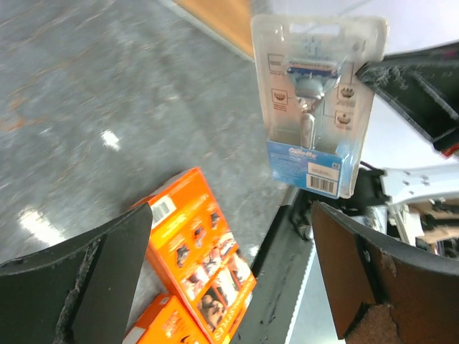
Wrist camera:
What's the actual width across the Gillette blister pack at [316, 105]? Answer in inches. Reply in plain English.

The Gillette blister pack at [316, 105] measures 3.7 in across.

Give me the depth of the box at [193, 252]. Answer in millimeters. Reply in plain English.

In this image, the depth of the box at [193, 252] is roughly 294 mm.

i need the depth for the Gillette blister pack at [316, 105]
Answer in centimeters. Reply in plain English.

The Gillette blister pack at [316, 105] sits 24.2 cm from the camera.

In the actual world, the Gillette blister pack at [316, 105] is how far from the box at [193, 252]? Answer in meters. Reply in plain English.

From the Gillette blister pack at [316, 105] to the box at [193, 252] it is 0.189 m.

